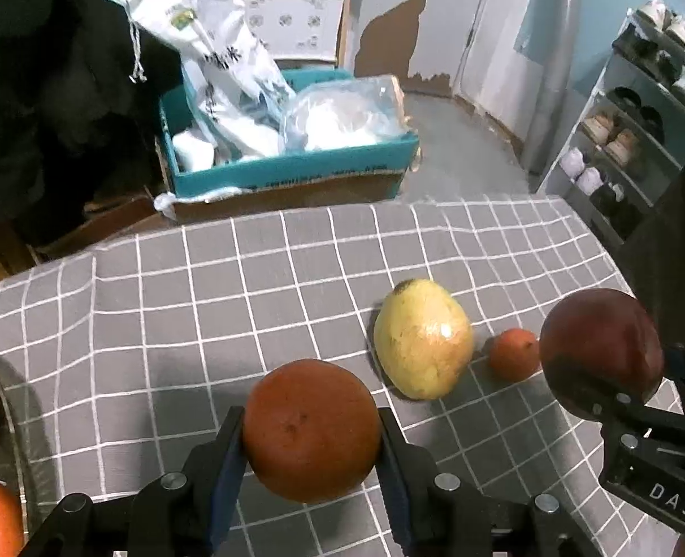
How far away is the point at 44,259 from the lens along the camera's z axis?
0.61 meters

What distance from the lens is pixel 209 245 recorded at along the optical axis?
26.4cm

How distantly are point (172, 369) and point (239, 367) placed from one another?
0.05 metres

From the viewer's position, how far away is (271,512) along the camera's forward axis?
0.559 ft

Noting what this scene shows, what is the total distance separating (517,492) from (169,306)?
30.3 centimetres

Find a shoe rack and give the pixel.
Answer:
(650, 131)

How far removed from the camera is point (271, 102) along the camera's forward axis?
17.17 inches

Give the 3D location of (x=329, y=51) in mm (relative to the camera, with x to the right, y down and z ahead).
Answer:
(-14, -461, 593)

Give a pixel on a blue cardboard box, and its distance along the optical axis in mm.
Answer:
(288, 168), 420 mm

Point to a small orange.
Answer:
(514,354)

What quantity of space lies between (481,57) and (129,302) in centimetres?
187.1

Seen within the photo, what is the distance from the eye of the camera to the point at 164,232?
255 millimetres

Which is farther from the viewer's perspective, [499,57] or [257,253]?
[499,57]

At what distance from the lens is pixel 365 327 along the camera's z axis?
0.27m

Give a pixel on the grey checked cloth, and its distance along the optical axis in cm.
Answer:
(198, 306), 24.2 cm

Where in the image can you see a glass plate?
(1, 448)

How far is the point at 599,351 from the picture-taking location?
0.395 feet

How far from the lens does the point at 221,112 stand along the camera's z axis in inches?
16.39

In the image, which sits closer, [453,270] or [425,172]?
[453,270]

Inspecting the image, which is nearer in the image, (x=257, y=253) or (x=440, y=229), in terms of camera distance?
(x=257, y=253)

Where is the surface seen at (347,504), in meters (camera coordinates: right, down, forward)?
(0.006, 0.141, 0.186)

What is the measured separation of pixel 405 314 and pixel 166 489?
0.18 metres

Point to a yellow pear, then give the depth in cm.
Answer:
[424, 339], 20.8 cm
